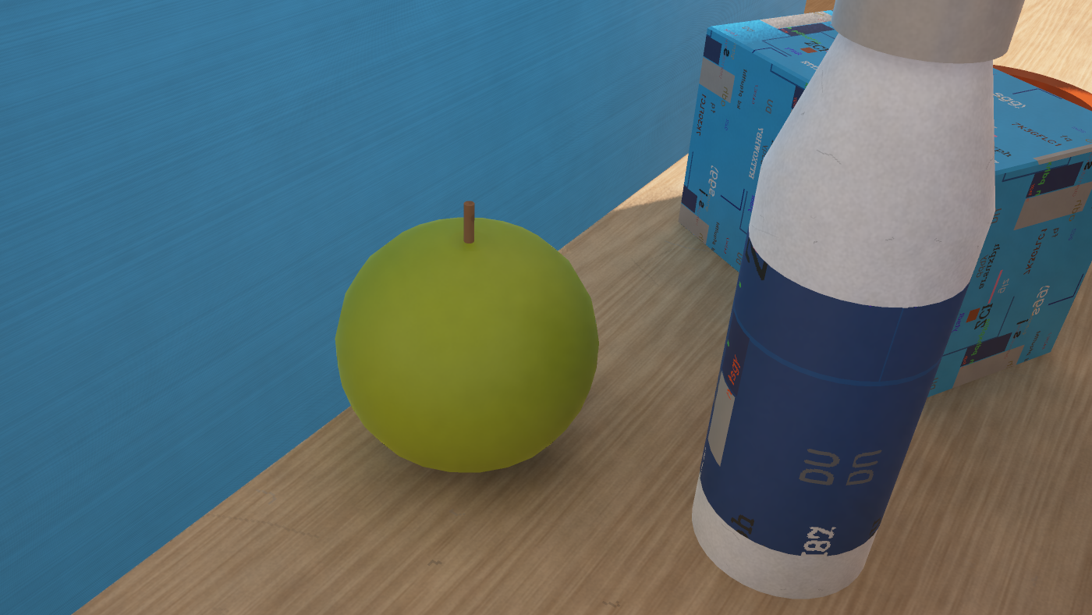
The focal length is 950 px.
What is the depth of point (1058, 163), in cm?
24.8
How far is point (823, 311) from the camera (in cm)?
17.7
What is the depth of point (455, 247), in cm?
22.4
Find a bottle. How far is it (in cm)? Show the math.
Location: (850, 289)
Edges: (741, 264), (958, 310)
Size in pixels = sqrt((958 - 741)**2 + (310 - 264)**2) = 222 px
True size ~ 4.2 cm
Distance = focal length * true size / size in pixels = 950 * 4.2 / 222 = 18.0 cm
